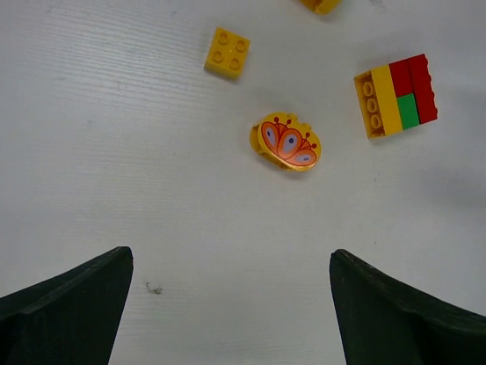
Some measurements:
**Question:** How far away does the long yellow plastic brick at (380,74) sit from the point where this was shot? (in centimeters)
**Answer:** 31.3 centimeters

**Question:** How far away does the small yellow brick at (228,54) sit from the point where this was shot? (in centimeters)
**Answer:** 29.3 centimeters

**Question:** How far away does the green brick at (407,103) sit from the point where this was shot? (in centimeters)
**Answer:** 32.2 centimeters

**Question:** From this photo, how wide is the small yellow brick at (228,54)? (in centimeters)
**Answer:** 3.2 centimeters

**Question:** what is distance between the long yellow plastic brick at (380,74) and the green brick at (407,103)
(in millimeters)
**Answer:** 39 millimeters

